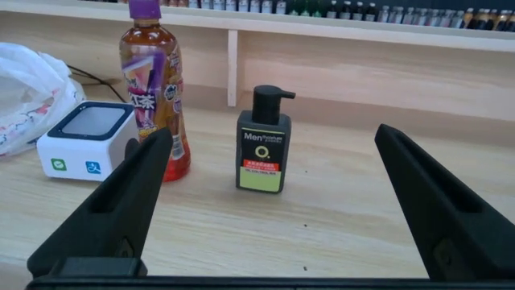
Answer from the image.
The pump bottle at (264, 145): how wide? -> Around 6.2cm across.
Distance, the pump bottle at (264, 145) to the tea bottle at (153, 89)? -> That's roughly 13.8cm.
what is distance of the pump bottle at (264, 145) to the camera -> 30.6cm or so.
